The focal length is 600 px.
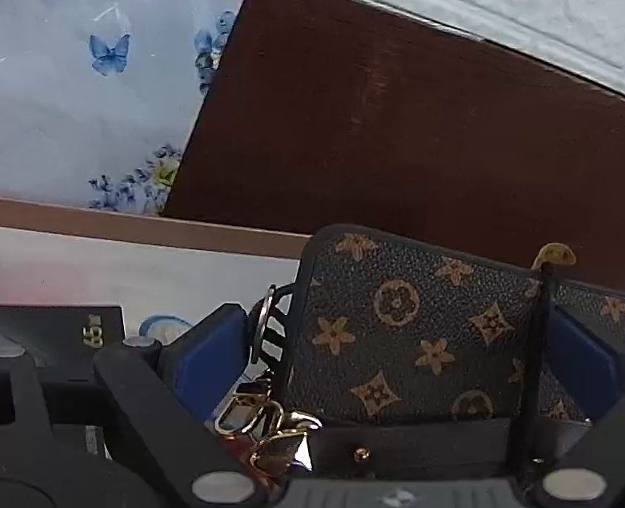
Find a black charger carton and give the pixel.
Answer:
[5,339]

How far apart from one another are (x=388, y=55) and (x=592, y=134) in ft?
0.535

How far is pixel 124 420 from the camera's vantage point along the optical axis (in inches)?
3.17

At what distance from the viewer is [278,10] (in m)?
0.245

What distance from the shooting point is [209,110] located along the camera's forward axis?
0.862 ft

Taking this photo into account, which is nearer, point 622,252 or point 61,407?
point 61,407

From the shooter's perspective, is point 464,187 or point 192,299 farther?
point 464,187

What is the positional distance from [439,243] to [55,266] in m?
0.221

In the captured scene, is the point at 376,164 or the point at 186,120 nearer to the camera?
the point at 186,120

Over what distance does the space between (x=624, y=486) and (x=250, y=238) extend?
24.3cm

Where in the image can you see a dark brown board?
(446, 139)

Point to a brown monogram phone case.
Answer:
[429, 332]

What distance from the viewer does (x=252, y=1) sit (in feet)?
0.782

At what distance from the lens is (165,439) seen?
0.244ft

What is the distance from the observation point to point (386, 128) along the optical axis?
0.982 ft

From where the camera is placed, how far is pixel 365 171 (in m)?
0.310

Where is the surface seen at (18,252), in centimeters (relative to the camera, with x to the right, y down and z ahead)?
(-13.5, 0.3, 24.9)

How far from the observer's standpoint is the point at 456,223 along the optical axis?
353 mm

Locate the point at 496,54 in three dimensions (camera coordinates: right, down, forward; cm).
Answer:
(9.7, -10.5, 29.3)

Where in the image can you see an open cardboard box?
(102, 228)

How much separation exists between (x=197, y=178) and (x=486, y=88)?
16.0 cm
